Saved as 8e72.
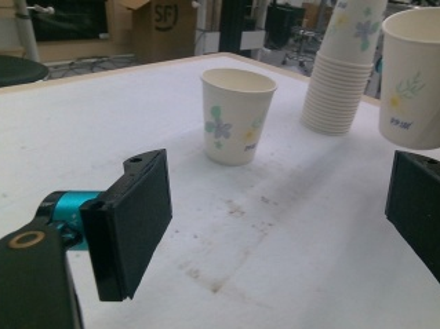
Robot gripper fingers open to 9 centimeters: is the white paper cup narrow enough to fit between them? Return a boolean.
True
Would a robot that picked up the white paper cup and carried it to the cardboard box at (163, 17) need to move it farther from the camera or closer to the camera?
farther
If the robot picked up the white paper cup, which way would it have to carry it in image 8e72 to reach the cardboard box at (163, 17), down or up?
up
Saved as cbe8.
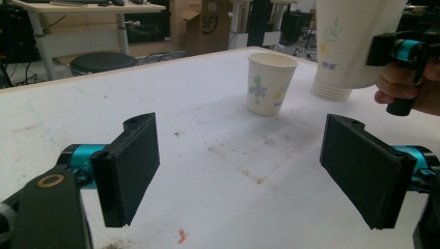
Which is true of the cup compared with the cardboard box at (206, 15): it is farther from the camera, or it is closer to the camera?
closer
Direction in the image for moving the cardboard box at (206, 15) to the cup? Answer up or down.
down
